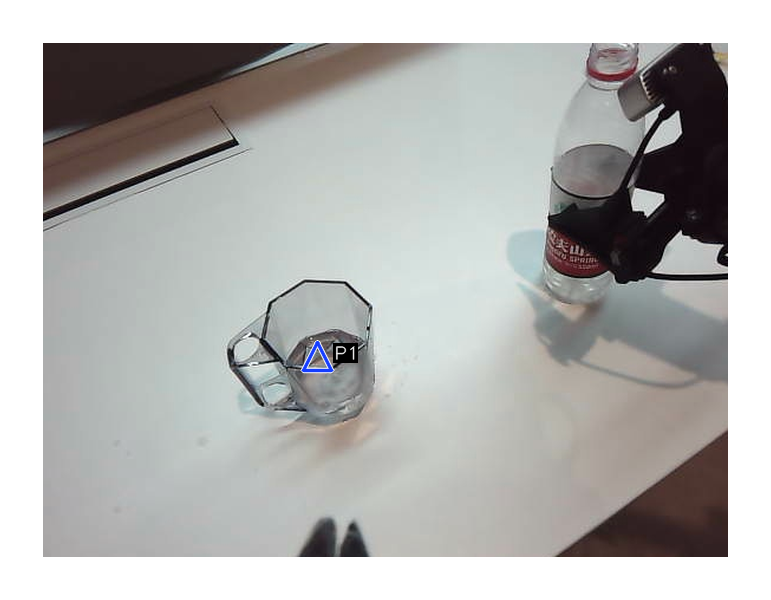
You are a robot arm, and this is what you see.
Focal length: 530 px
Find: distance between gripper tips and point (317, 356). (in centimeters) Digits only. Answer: 38
